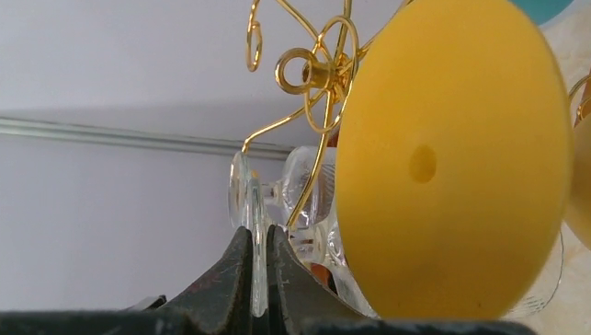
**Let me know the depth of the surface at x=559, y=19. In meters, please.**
0.449 meters

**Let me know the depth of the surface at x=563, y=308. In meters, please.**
0.408 meters

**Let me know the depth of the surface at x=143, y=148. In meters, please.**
0.896 meters

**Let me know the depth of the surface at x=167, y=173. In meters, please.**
0.902 meters

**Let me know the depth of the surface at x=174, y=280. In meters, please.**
0.851 meters

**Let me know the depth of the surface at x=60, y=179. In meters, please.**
0.825 meters

